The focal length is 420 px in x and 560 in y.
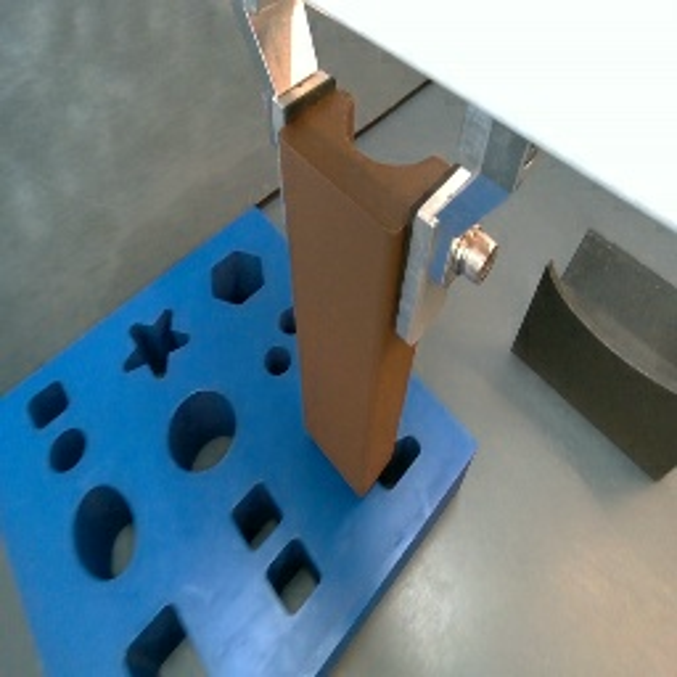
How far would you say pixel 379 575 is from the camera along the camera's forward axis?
8.66 inches

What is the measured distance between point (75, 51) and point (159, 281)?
0.549 feet

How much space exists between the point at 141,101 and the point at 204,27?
84mm

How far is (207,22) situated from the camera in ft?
1.28

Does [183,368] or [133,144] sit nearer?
[183,368]

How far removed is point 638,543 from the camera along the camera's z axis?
0.893ft

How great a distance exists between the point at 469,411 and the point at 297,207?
227 millimetres

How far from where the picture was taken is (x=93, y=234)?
35.1 cm

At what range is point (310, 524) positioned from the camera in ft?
0.76

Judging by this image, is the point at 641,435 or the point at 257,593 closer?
the point at 257,593

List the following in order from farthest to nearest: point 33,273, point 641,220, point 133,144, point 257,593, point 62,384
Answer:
point 641,220 → point 133,144 → point 33,273 → point 62,384 → point 257,593

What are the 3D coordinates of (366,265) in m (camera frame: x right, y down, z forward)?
(0.011, -0.017, 0.127)

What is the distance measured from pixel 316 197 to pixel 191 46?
33.2 cm

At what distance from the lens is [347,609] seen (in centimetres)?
21.3

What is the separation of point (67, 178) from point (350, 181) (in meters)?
0.32

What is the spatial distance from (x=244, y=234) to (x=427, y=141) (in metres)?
0.25

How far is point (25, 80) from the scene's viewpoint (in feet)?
1.06

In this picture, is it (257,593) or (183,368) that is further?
(183,368)

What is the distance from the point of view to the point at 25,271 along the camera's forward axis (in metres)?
0.33

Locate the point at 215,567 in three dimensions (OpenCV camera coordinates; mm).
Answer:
(-62, 92, 224)

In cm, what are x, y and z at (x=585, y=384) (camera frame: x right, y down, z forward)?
(18.8, 2.4, 30.2)

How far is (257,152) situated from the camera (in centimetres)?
42.6

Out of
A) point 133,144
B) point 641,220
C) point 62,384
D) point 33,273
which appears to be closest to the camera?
point 62,384
